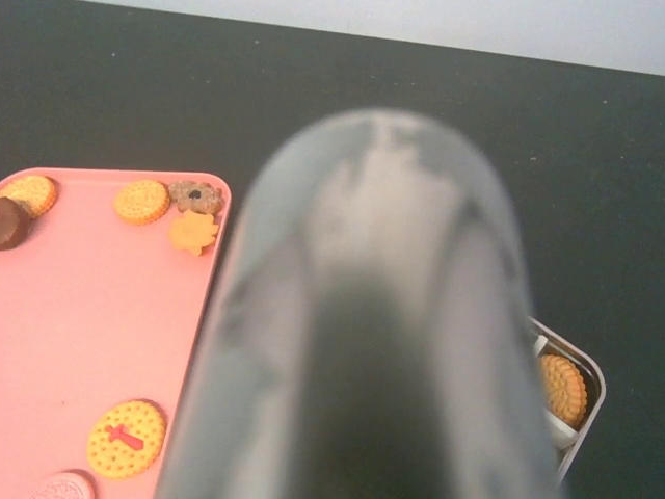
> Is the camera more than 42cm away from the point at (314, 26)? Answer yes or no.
yes
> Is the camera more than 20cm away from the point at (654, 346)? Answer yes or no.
yes
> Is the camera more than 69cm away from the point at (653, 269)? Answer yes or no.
no
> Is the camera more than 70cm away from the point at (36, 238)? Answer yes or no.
no
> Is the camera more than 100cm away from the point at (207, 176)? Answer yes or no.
no
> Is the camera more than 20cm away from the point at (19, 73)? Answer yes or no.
yes
